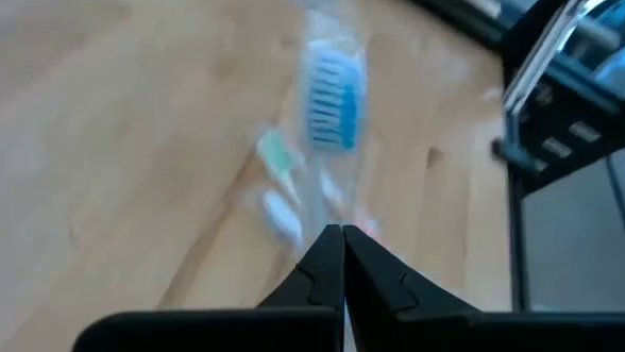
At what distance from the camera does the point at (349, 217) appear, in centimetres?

I'd say 25.2 cm.

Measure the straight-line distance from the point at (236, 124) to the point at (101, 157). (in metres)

About 0.091 m.

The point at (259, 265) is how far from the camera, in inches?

It's about 8.2 in away.

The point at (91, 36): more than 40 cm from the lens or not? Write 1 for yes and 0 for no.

0

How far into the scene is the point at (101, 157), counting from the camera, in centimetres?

It's 20.5 cm away.

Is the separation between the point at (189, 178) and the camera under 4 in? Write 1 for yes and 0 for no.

0

